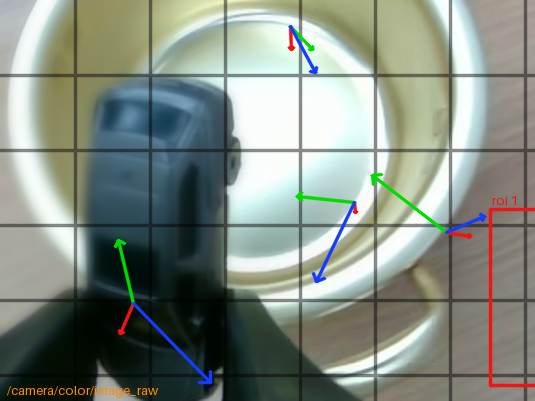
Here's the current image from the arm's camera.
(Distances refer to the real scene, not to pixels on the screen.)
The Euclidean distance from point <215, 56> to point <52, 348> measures 19 centimetres.
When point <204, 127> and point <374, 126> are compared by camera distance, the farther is point <374, 126>.
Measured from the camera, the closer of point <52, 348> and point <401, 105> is point <52, 348>.
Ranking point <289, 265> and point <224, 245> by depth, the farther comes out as point <289, 265>.
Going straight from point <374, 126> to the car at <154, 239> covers 17 centimetres.
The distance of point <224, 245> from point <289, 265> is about 13 centimetres.
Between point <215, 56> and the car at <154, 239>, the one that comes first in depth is the car at <154, 239>.
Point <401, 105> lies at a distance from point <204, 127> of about 16 centimetres.
